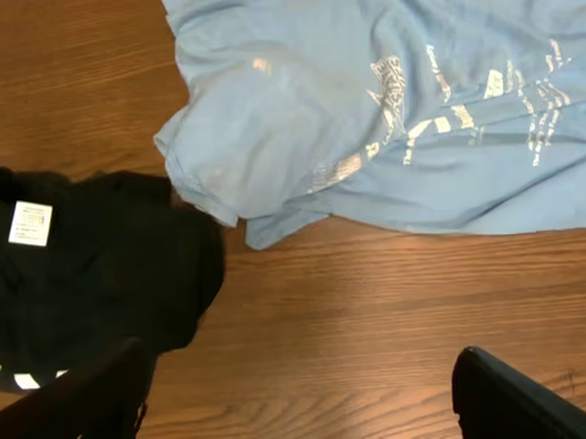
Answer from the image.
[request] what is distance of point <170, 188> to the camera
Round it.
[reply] 42 centimeters
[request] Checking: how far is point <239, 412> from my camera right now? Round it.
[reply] 43 centimeters
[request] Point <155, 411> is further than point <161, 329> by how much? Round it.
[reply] 6 centimeters
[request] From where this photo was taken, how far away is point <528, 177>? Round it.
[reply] 39 centimeters
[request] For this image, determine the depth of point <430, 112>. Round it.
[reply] 40 centimeters
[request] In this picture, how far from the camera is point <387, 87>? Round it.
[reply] 41 centimeters
